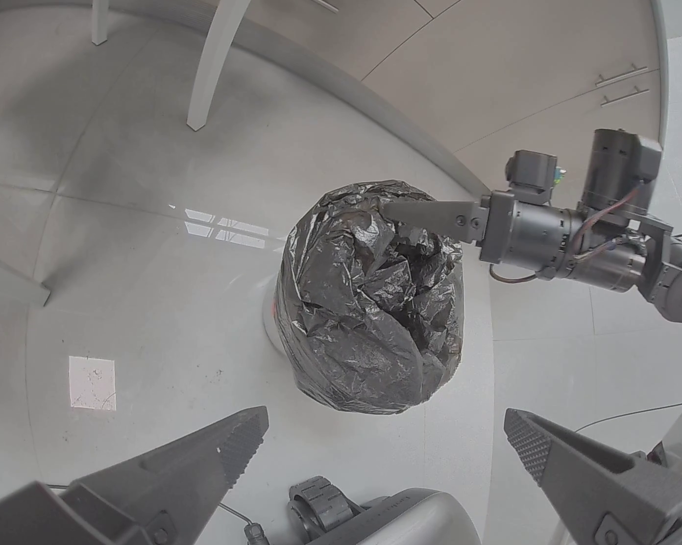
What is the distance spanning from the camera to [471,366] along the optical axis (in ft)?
2.47

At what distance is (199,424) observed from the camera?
326 millimetres

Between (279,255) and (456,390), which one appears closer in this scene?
(279,255)

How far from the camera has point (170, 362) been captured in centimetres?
32.8

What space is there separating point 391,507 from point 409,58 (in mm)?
832

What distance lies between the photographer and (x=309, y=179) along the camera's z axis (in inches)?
21.03

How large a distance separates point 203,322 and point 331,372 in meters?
0.26

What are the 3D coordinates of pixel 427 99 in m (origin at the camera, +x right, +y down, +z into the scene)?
(0.205, -0.445, 0.550)

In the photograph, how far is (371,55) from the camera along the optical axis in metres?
0.45

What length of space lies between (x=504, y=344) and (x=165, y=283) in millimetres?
1057

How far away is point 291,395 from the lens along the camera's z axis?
0.42 m

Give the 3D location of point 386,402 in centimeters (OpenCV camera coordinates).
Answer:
(4.0, 11.9, 21.1)

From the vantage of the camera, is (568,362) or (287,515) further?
(568,362)

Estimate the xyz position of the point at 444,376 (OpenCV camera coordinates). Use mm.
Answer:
(118, 120, 262)

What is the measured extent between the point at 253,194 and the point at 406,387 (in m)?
0.41

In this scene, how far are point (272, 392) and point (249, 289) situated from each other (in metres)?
0.18

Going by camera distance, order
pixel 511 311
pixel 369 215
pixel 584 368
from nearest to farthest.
pixel 369 215 → pixel 584 368 → pixel 511 311

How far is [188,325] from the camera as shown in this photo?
35.5cm

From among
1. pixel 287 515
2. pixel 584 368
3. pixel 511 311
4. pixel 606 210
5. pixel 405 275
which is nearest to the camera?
pixel 606 210

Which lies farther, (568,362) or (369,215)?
(568,362)

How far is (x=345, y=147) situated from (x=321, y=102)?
0.14 meters

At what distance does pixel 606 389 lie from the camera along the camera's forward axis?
1.607 feet

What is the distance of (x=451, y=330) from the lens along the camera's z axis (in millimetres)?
279
